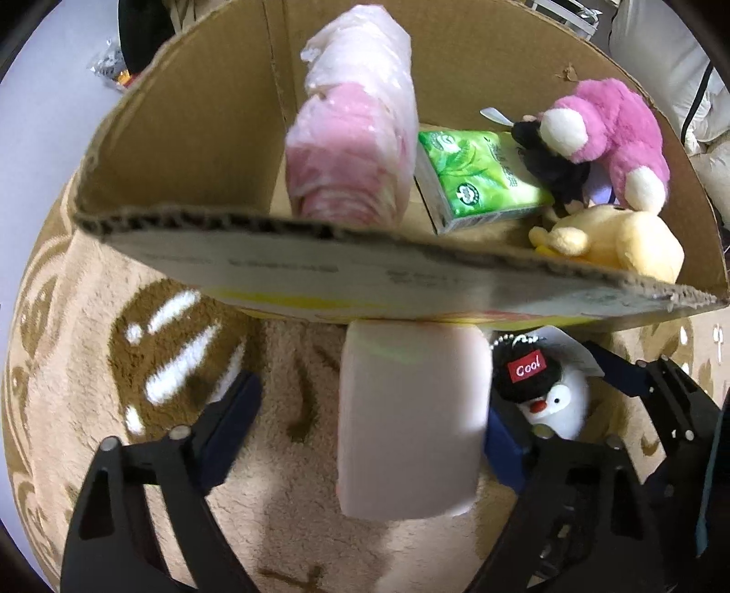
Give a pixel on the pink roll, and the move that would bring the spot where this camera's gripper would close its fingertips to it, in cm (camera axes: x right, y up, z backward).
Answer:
(350, 152), offset (-0.2, 6.1, 8.5)

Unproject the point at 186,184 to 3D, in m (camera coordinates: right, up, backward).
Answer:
(-0.047, 0.030, -0.061)

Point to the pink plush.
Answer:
[612, 119]

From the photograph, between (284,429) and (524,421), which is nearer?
(524,421)

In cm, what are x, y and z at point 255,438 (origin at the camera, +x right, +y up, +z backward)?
(-5.3, -7.0, -12.1)

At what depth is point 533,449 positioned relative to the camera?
0.06 m

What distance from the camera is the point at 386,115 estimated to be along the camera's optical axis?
5.2cm

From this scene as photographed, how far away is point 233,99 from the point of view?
0.239 ft

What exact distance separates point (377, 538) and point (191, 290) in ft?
0.55

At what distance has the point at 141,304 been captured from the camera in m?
0.13

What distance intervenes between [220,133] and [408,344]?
0.09m

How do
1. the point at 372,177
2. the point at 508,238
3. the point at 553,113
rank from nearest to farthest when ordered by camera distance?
the point at 372,177
the point at 553,113
the point at 508,238

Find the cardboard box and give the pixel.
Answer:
(365, 283)

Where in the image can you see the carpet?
(91,319)

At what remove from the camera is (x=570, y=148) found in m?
0.08

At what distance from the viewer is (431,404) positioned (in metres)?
0.08

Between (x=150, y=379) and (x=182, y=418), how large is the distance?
0.03 meters

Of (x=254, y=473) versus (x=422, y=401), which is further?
(x=254, y=473)

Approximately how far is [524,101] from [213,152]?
0.18 m

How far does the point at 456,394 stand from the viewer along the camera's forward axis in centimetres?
8.2

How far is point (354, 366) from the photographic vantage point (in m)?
0.09
